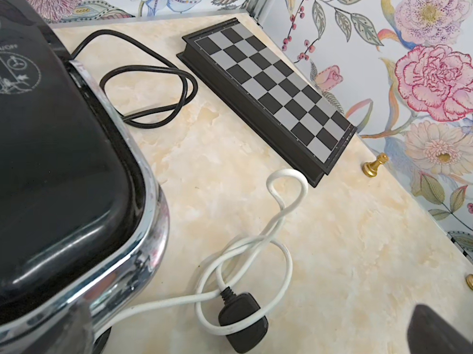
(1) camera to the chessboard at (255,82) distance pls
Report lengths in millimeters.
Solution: 549 mm.
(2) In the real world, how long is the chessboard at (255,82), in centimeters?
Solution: 31.3 cm.
